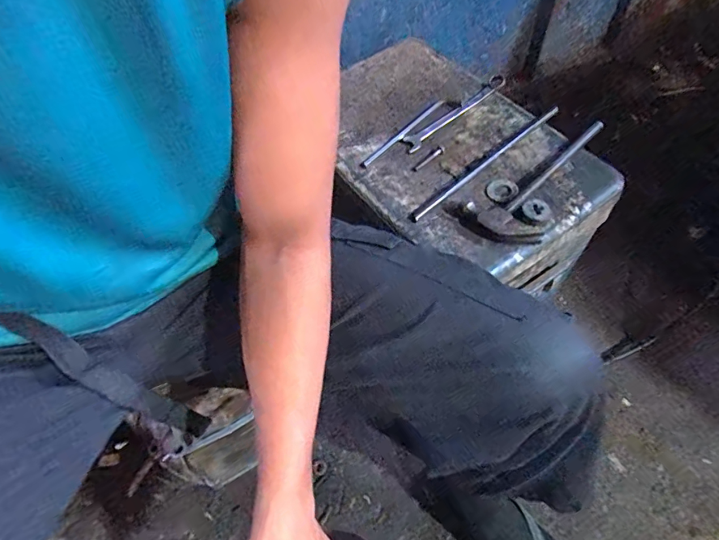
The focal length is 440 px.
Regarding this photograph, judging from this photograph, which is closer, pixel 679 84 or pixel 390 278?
pixel 390 278

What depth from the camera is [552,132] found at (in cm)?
67.6

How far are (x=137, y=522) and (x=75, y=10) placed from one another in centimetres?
83.5

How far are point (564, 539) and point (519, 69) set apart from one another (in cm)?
109.2

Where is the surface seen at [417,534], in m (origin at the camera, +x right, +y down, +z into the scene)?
(0.098, 0.436, 0.731)

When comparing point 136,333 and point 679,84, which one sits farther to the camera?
point 679,84

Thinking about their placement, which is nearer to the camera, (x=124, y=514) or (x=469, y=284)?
(x=469, y=284)

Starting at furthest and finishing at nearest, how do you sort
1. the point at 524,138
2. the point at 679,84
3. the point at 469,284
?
the point at 679,84 > the point at 524,138 > the point at 469,284

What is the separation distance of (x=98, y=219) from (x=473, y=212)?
0.447 meters

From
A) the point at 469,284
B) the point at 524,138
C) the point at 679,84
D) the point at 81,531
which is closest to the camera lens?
the point at 469,284

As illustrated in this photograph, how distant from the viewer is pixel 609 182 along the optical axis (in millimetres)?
604

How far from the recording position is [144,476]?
80.3cm

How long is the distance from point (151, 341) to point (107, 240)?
0.153 metres

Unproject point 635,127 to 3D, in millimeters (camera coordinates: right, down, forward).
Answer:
(830, -427, 1300)

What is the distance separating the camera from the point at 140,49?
0.682 ft

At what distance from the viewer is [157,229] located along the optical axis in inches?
11.99

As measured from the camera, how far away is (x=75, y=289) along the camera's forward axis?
32.3cm

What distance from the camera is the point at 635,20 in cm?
139.5

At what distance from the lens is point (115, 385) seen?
412mm

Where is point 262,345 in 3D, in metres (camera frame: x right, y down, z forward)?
(-0.079, 0.061, 0.366)

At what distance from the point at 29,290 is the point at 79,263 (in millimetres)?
40

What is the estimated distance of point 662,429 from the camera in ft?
2.571

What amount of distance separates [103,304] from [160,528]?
0.588m
